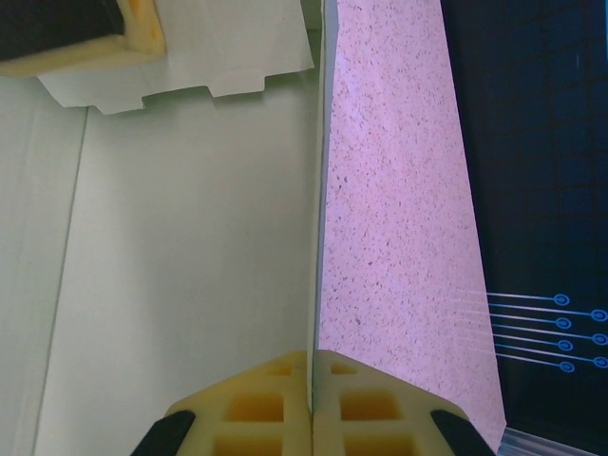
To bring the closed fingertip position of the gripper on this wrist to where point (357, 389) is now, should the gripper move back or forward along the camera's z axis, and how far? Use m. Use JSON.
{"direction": "back", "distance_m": 0.022}

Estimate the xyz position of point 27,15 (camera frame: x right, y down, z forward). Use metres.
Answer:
(-0.052, -0.040, 0.069)

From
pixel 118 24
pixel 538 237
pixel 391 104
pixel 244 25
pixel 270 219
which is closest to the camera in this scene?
pixel 118 24

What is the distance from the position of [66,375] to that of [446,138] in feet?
1.350

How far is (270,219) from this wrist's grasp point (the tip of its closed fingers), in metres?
0.055

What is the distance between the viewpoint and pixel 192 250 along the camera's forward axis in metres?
0.133

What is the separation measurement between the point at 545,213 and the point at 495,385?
0.899ft

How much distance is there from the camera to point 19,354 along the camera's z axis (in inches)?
5.06

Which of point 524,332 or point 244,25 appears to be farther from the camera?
point 524,332

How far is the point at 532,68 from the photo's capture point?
0.406m

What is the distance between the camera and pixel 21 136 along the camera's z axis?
4.87 inches

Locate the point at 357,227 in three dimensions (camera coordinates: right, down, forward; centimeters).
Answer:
(4.0, -0.3, 28.8)

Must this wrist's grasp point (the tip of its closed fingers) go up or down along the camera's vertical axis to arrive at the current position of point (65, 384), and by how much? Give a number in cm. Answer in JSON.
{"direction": "down", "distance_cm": 2.1}

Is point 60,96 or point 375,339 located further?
point 375,339

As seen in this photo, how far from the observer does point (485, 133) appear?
0.462 m

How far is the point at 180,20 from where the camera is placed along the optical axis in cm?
11.0

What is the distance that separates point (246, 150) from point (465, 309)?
0.414 m

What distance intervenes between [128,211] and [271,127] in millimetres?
61

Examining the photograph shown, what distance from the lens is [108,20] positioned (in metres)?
0.069

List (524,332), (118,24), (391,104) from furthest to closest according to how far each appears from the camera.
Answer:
(524,332) > (391,104) > (118,24)

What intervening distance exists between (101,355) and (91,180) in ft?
0.215

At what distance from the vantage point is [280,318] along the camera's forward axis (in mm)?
124

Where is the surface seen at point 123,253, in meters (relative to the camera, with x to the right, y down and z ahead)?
(-0.067, 0.008, 0.137)

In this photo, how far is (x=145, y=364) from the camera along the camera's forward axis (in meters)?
0.134

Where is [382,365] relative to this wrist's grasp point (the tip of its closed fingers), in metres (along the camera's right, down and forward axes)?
(0.064, 0.079, 0.221)

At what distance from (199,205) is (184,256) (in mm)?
19
